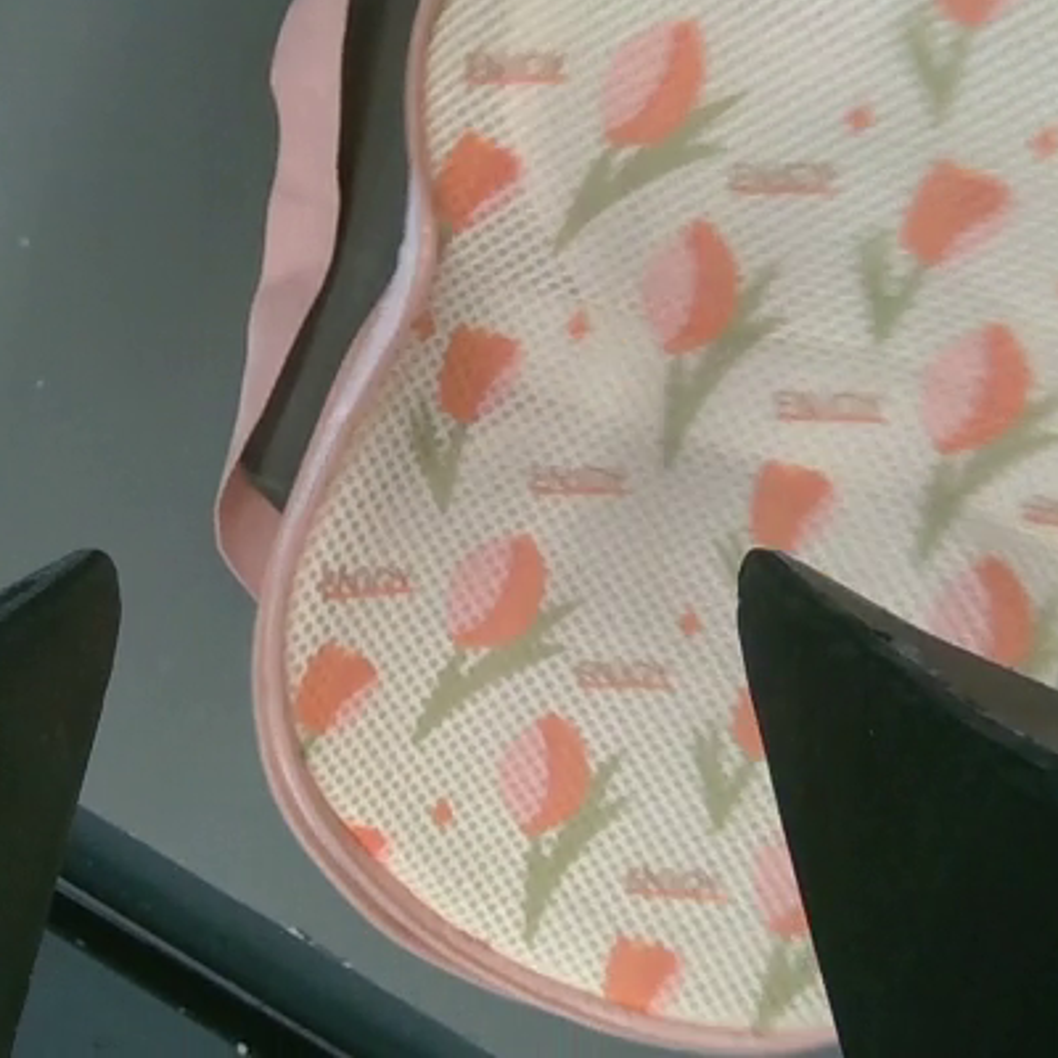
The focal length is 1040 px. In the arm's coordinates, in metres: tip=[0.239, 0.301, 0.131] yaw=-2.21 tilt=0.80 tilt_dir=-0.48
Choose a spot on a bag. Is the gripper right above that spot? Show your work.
Bag: at (850, 125)
Where the gripper would land: (497, 485)
Gap right in the picture ~ 0.076 m
Gap up in the picture ~ 0.080 m
Picture right, in the arm's axes = (cos(yaw), sin(yaw)) = (cos(-2.21), sin(-2.21)) = (-0.597, -0.803)
Picture up, in the arm's axes = (-sin(yaw), cos(yaw)) = (0.803, -0.597)
Move = gap right * picture right + gap up * picture up = 0.076 * (-0.597, -0.803) + 0.080 * (0.803, -0.597) = (0.019, -0.109) m
Target = tip + move = (0.239, 0.301) + (0.019, -0.109) = (0.258, 0.192) m
Distance to move = sqrt(0.019**2 + (-0.109)**2) = 0.111 m
Lined up (within 0.02 m)? 0.111 >= 0.02, so no
